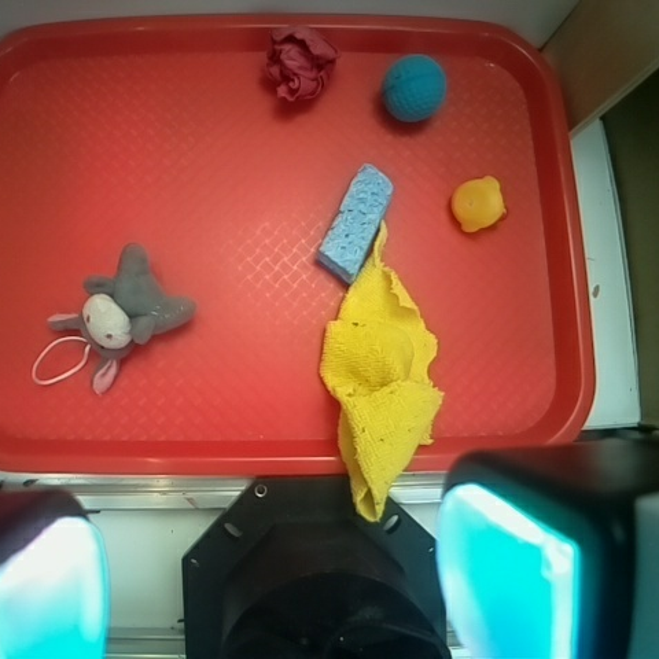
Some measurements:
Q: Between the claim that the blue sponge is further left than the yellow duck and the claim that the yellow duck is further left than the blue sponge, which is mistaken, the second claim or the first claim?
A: the second claim
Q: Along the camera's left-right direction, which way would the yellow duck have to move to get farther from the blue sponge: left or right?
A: right
